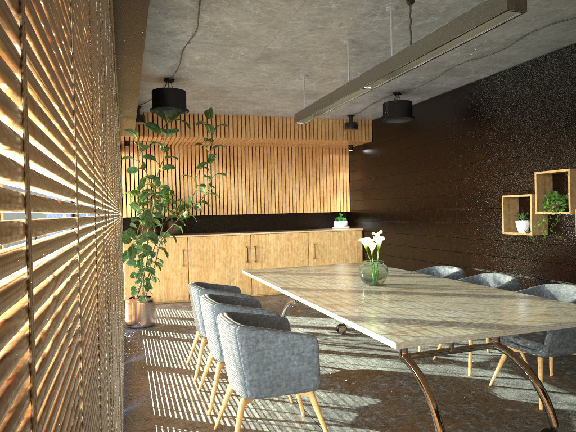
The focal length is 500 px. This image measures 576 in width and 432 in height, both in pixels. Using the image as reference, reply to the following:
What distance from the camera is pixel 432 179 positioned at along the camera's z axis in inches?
324

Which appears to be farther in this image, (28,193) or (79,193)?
(79,193)

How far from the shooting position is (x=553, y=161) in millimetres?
5896

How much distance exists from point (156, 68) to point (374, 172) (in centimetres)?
528

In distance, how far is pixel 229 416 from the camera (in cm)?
413

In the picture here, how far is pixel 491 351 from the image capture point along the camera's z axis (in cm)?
578

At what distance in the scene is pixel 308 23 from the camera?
482 centimetres

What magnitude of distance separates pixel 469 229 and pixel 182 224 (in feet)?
17.3

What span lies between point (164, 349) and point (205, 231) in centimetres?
442

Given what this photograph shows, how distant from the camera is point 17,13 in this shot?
11.5 inches

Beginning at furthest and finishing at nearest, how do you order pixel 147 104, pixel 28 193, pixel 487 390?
pixel 147 104, pixel 487 390, pixel 28 193

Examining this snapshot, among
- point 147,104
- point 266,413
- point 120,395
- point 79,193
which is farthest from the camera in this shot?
point 147,104

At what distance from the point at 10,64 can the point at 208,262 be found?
9.54 metres

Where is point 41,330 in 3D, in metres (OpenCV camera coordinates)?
(-0.17, 0.08, 0.34)

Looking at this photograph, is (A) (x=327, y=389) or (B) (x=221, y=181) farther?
(B) (x=221, y=181)

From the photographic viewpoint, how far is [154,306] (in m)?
7.52

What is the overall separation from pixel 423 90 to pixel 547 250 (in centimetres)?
307

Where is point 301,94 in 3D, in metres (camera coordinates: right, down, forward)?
(0.20, -1.89, 7.73)

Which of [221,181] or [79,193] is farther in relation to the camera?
[221,181]

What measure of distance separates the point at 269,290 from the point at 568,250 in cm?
573

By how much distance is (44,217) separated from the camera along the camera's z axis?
1654 cm

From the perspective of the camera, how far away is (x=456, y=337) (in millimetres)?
2959

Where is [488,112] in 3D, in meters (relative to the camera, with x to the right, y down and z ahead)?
(2.78, -1.43, 6.92)
